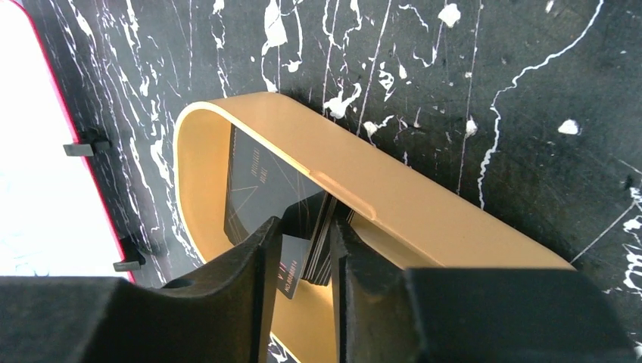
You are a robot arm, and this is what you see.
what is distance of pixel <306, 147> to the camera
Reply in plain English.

The photo places pixel <306, 147> at a depth of 11.5 cm.

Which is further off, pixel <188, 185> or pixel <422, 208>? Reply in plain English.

Of pixel <188, 185> and pixel <422, 208>, the one sitting further away is pixel <188, 185>.

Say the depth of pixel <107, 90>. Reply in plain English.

In camera coordinates, pixel <107, 90> has a depth of 30.7 cm.

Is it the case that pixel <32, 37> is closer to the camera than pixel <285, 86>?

no

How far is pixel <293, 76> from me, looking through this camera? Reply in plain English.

The scene depth at pixel <293, 76> is 15.2 cm.

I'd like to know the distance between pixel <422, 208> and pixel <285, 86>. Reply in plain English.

Pixel <422, 208> and pixel <285, 86> sit about 9.2 cm from each other.

